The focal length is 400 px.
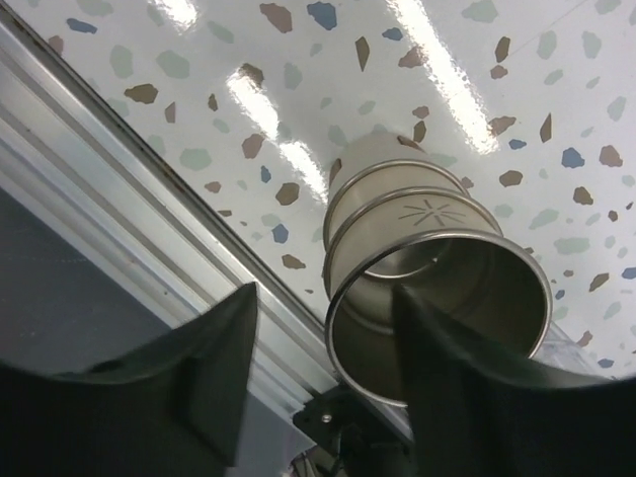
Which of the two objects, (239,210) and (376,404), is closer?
(239,210)

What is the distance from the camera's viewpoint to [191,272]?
0.308 m

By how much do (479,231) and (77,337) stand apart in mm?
341

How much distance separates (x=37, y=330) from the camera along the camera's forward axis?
0.331 meters

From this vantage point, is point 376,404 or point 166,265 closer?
point 166,265

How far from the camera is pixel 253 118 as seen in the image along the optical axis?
25.7cm

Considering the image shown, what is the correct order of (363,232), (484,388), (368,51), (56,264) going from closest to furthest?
(484,388) < (363,232) < (368,51) < (56,264)

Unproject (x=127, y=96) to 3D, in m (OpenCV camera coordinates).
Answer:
(-0.119, -0.089, 0.252)

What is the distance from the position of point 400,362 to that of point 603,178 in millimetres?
240

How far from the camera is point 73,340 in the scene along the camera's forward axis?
0.336 meters

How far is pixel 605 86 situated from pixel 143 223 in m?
0.322

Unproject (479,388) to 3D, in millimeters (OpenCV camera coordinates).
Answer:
(26, 24, 63)

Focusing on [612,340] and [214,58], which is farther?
[612,340]

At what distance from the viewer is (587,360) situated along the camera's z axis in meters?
0.354

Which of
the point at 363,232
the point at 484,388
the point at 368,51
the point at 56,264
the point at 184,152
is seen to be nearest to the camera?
the point at 484,388

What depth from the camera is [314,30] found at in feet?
0.767

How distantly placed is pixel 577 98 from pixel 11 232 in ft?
1.310

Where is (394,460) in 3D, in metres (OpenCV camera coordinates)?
(0.074, 0.216, 0.380)

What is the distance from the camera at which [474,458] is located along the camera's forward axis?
68 millimetres

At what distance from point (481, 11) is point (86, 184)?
0.275m

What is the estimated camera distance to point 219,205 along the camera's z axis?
285mm

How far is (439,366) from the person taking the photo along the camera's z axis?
8.6 centimetres

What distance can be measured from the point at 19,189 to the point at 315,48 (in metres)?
0.222
